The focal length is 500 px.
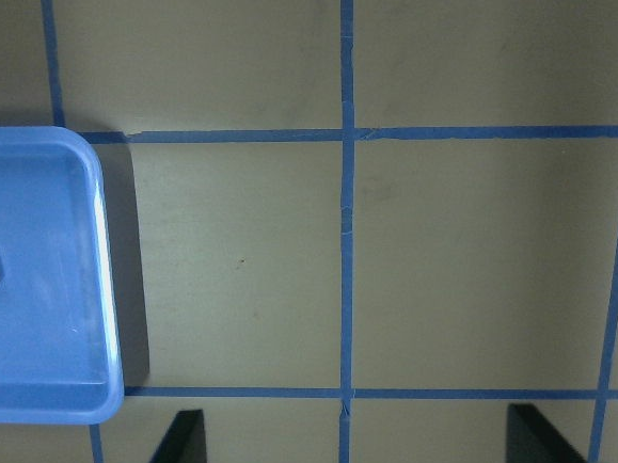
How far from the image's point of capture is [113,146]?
1.405 ft

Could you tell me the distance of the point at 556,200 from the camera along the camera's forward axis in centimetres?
42.1

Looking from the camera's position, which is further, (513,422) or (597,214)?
(597,214)

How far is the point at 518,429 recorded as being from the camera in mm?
135

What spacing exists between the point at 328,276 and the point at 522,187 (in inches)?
7.22

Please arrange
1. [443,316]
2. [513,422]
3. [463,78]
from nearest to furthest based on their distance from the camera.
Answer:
[513,422] → [463,78] → [443,316]

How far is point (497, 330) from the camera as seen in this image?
448 mm

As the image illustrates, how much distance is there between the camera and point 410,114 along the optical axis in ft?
1.351

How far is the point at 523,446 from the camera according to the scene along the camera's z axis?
0.132 meters

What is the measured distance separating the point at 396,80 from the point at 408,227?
0.124 meters

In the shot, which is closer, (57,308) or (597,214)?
(597,214)

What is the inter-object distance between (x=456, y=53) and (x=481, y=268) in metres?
0.183

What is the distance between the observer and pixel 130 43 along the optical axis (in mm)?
410

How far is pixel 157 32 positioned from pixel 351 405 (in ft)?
1.221

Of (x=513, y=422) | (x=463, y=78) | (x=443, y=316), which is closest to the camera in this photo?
(x=513, y=422)

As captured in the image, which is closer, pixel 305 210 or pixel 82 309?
pixel 305 210

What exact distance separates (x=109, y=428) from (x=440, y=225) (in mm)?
373

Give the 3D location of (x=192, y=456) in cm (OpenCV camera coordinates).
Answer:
(-3.1, 5.9, 13.1)

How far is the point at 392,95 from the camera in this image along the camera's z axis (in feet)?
1.342

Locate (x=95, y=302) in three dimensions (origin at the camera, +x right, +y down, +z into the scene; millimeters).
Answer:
(-196, 65, 458)

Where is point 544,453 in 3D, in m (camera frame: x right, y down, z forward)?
(0.057, 0.054, 0.118)

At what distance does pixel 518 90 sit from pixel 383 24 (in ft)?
0.400

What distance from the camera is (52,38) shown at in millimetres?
412
